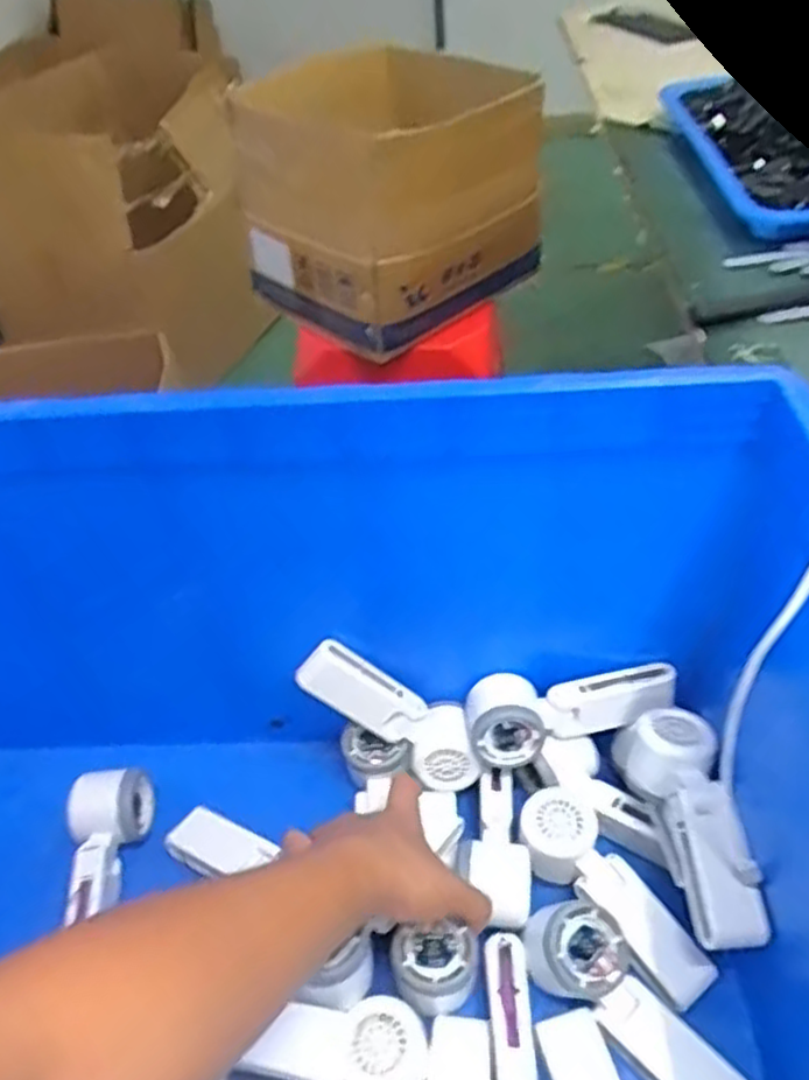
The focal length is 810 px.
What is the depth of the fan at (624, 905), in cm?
58.7
